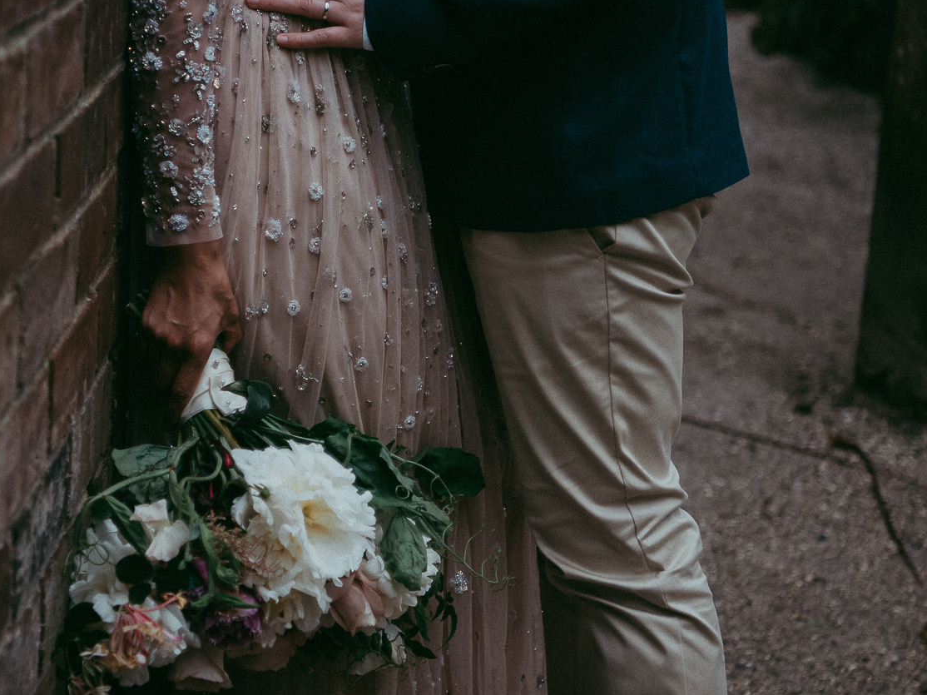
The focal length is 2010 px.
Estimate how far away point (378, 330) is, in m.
1.940
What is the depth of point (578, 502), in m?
1.984
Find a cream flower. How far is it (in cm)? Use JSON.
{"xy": [302, 521], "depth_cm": 173.1}
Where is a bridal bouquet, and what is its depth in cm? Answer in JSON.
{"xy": [260, 548], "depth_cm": 172.7}
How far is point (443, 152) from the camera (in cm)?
198.7
